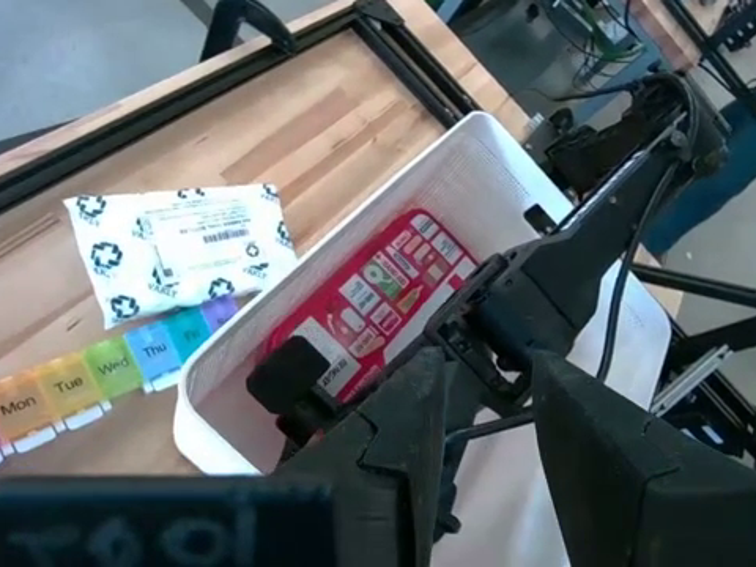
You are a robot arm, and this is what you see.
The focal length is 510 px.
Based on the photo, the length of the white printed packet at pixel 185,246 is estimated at 0.174 meters.
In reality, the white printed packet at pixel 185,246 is 0.107 meters wide.
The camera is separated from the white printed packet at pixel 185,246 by 0.457 meters.
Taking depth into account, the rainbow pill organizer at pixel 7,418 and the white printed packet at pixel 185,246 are 0.181 meters apart.
